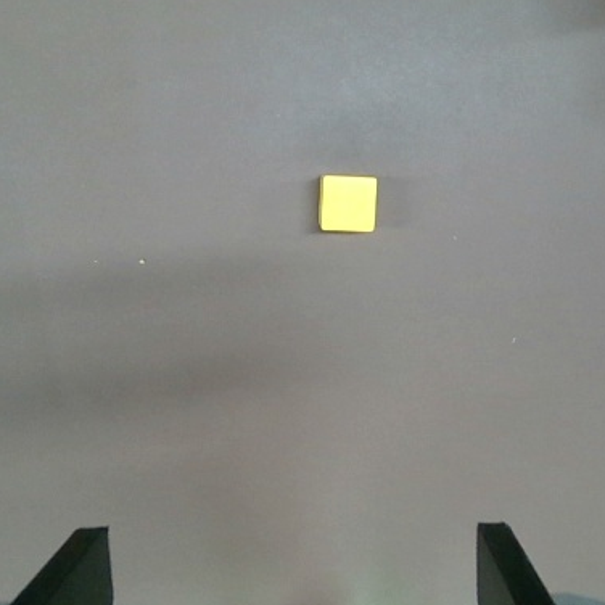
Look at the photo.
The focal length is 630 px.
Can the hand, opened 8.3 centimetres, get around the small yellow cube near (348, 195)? Yes.
